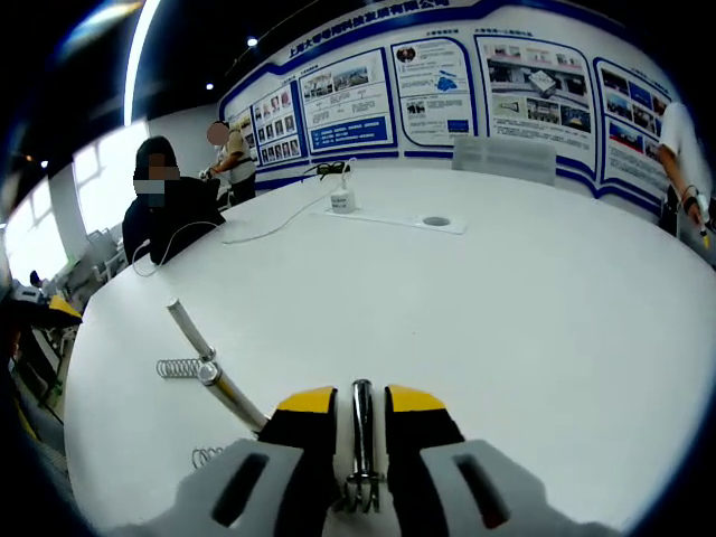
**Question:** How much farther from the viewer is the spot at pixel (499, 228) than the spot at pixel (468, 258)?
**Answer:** Approximately 6.0 cm

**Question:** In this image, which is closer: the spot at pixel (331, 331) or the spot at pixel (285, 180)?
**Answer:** The spot at pixel (331, 331)

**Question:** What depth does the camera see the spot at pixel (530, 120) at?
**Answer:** Approximately 113.6 cm

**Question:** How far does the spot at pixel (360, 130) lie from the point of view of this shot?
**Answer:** Approximately 207.5 cm

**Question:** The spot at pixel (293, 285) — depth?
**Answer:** Approximately 23.4 cm

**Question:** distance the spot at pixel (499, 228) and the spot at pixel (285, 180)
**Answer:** Approximately 343.3 cm

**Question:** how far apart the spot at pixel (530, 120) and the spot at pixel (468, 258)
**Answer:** Approximately 188.3 cm

